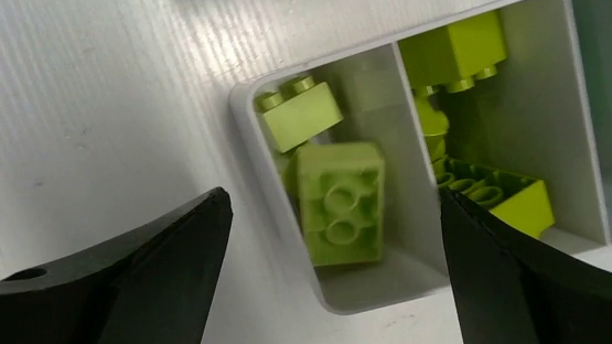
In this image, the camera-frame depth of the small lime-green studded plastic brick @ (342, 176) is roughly 175 mm.
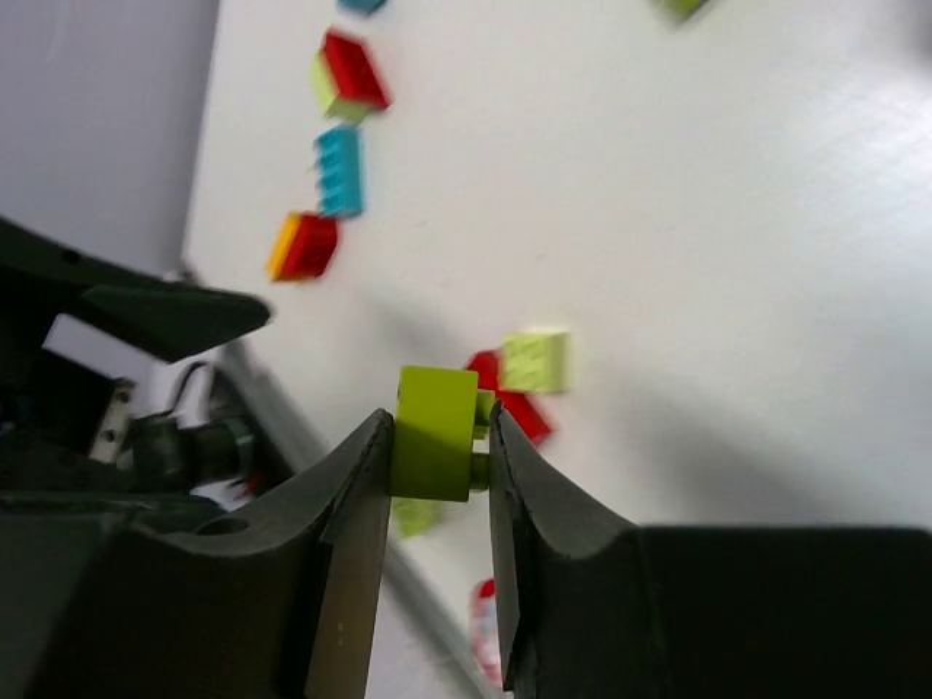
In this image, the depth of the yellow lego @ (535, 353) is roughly 309 mm.
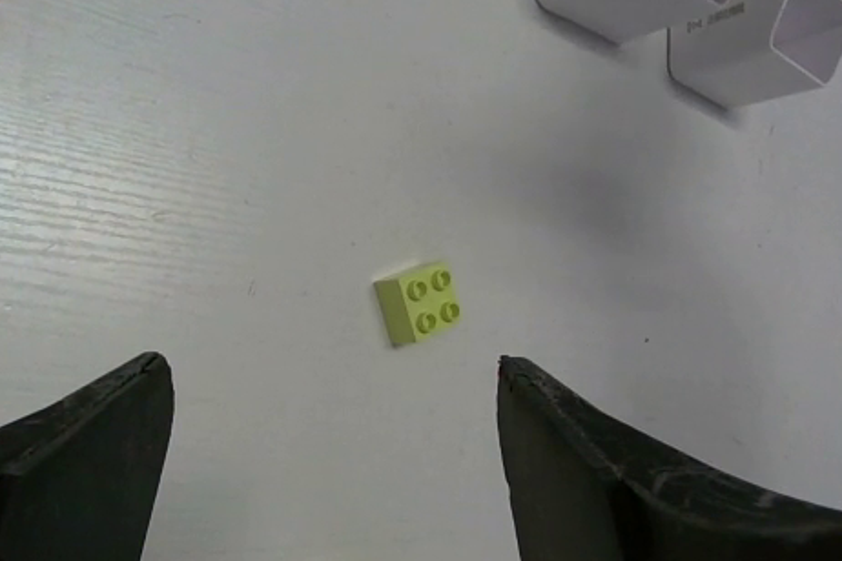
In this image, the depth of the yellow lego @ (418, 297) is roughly 333 mm.
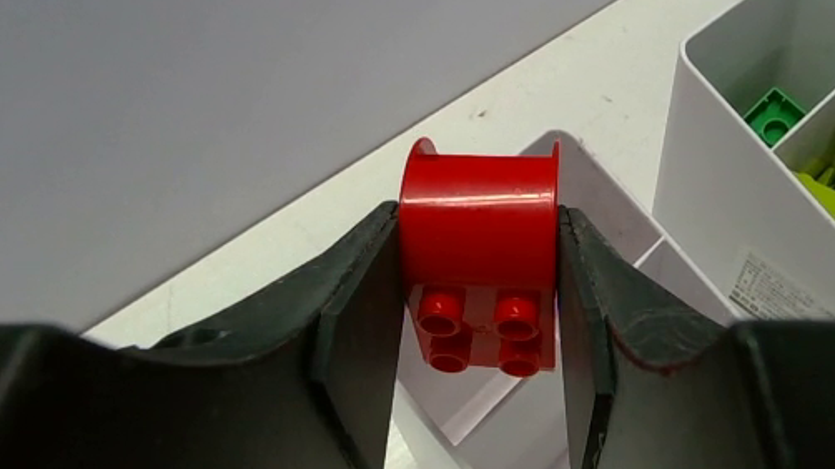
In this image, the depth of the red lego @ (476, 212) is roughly 128 mm.
